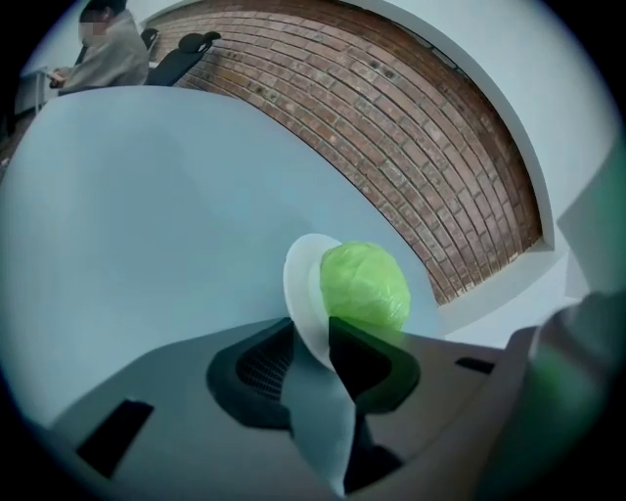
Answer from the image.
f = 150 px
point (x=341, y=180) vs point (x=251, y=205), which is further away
point (x=341, y=180)
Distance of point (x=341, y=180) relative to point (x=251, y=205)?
42.4 cm
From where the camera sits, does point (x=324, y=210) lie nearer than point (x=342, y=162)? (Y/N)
Y
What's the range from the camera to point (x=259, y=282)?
11.7 cm
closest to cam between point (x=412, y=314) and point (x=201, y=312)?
point (x=201, y=312)
